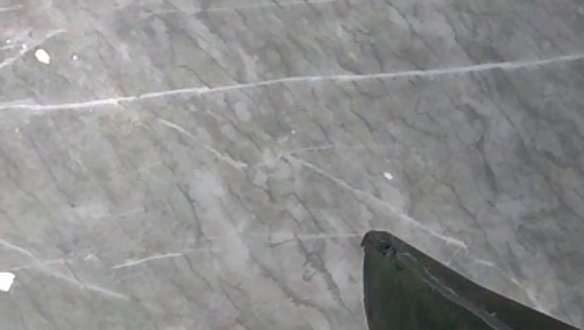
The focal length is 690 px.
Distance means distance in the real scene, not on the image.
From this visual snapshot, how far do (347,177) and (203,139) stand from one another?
0.069 metres

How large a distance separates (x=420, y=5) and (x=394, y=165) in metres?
0.082

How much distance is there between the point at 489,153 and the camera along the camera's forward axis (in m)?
0.344

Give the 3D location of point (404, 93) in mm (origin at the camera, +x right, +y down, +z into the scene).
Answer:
(52, -34, 343)

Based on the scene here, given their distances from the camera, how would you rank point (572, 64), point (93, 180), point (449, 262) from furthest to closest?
1. point (572, 64)
2. point (449, 262)
3. point (93, 180)

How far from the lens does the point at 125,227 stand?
1.008ft

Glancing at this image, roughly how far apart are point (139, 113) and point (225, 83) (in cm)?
4.3

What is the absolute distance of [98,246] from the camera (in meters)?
0.303

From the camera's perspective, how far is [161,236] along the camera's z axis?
309 mm

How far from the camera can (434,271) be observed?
123 millimetres

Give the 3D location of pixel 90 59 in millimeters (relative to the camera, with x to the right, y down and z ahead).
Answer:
(-97, -50, 320)

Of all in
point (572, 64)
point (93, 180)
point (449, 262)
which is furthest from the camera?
point (572, 64)

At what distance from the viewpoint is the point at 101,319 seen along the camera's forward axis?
0.297 meters

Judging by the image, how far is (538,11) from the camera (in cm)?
36.4

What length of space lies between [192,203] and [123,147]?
41 mm

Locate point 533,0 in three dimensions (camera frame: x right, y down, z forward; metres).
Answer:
(0.117, -0.081, 0.365)

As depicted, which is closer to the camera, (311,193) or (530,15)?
(311,193)

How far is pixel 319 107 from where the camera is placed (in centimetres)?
33.5

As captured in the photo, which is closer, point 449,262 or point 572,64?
point 449,262

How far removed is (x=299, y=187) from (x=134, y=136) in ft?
0.262

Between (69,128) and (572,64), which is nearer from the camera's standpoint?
(69,128)

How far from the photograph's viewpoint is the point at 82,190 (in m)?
0.307
